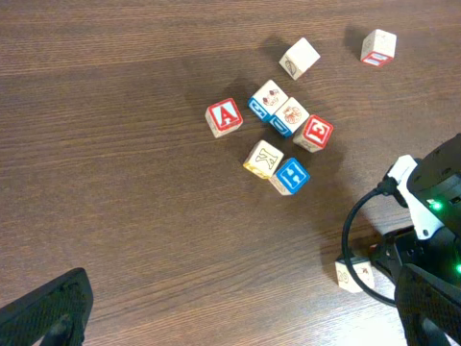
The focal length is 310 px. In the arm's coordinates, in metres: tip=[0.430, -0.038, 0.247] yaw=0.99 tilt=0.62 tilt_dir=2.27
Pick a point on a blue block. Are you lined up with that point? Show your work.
Blue block: pixel (293, 176)
Going straight down, the gripper lands at: (198, 233)
Error right in the image ≈ 0.101 m
Error up in the image ≈ 0.064 m
Image right, in the arm's axes = (cos(yaw), sin(yaw)) = (cos(0.99), sin(0.99)) = (0.549, 0.836)
Image up, in the arm's axes = (-sin(yaw), cos(yaw)) = (-0.836, 0.549)
Move = error right * image right + error up * image up = 0.101 * (0.549, 0.836) + 0.064 * (-0.836, 0.549) = (0.002, 0.120) m
Target = tip + move = (0.430, -0.038) + (0.002, 0.120) = (0.432, 0.082) m
Length of the move = sqrt(0.002^2 + 0.120^2) = 0.120 m
Lined up (within 0.02 m)? 0.120 >= 0.02, so no
